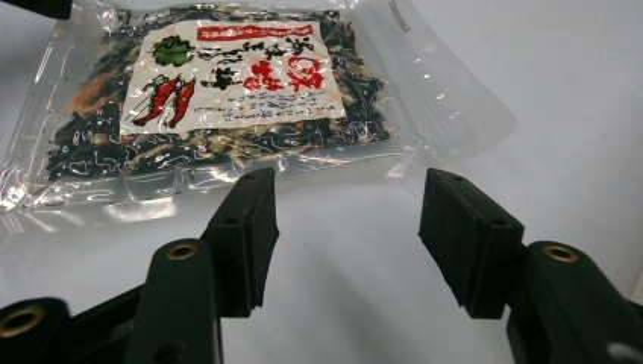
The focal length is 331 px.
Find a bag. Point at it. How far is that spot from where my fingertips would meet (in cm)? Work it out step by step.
Where the fingertips would meet: at (347, 201), depth ≈ 11.2 cm
Bag: at (227, 91), depth ≈ 18.7 cm
Forward = object depth − fingertip depth = 18.7 − 11.2 = 7.5 cm
Right of the fingertips ≈ -6.2 cm
Down from the fingertips ≈ -5.8 cm
Total distance = √(forward² + right² + down²) = √(7.5² + (-6.2)² + (-5.8)²) = 11.3 cm
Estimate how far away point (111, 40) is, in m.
0.234
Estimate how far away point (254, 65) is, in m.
0.202
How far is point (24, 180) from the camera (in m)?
0.175
